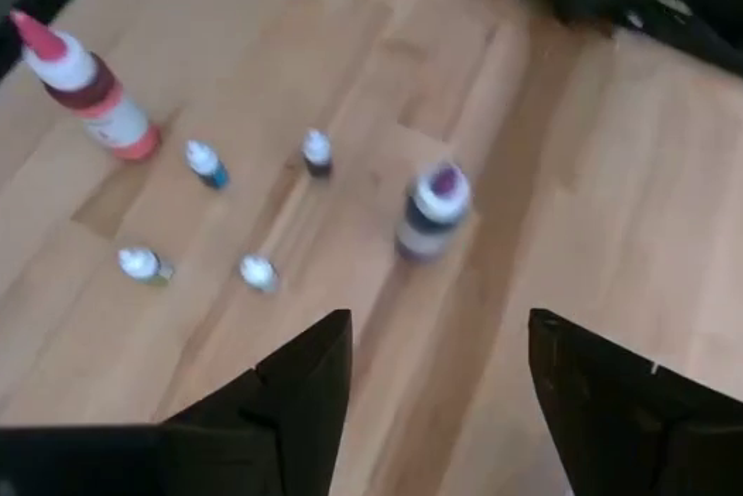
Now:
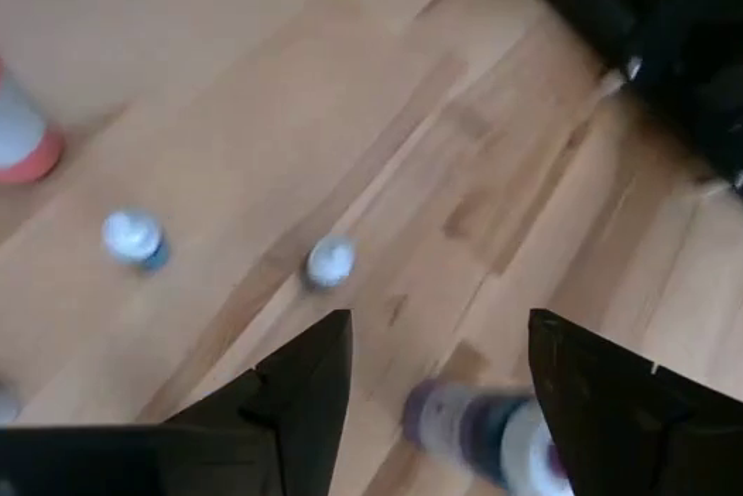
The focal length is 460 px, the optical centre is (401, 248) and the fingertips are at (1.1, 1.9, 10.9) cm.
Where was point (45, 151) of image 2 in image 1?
[150, 137]
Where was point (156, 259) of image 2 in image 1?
[220, 179]
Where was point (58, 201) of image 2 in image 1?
[162, 165]
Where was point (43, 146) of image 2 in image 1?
[148, 134]
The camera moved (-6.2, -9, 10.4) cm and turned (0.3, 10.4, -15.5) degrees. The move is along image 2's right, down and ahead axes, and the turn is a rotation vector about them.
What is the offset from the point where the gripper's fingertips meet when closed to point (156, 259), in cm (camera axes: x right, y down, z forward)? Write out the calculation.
Match in image 1: (220, 179)
Lens distortion: small
Corrected for the turn = (220, 179) rotated by (-0.3, -10.4, 15.5) degrees = (144, 113)
Parallax in y = 113 - 259 = -146 px
Pixels from centre = 113 - 248 = -135 px
Depth = (focal length × move down - pixels from centre × move ahead) / parallax = (460 × (-9) - (-135) × 10.4) / (-146) = (-4140 - (-1404)) / (-146) = -2736 / (-146) = 18.7 cm
Right of the camera = (x - centre x) × depth / focal length = (156 - 401) × 18.7 / 460 = -10.0 cm
Down from the camera = (y - centre y) × depth / focal length = (259 - 248) × 18.7 / 460 = 0.4 cm
From the fingertips = (right, down, depth) - fingertips = (-10.0, 0.4, 18.7) - (1.1, 1.9, 10.9) = (-11.1, -1.5, 7.8) cm
Would closing now pinch that exact spot? no
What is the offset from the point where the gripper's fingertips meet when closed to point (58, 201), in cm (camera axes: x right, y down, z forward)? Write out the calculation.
Match in image 1: (162, 165)
Lens distortion: small
Corrected for the turn = (162, 165) rotated by (-0.3, -10.4, 15.5) degrees = (81, 78)
Parallax in y = 78 - 201 = -123 px
Pixels from centre = 78 - 248 = -170 px
Depth = (focal length × move down - pixels from centre × move ahead) / parallax = (460 × (-9) - (-170) × 10.4) / (-123) = (-4140 - (-1768)) / (-123) = -2372 / (-123) = 19.3 cm
Right of the camera ≈ -14.6 cm
Down from the camera ≈ -2.0 cm
From the fingertips = (right, down, depth) - fingertips = (-14.6, -2.0, 19.3) - (1.1, 1.9, 10.9) = (-15.7, -3.9, 8.4) cm
Would closing now pinch that exact spot? no
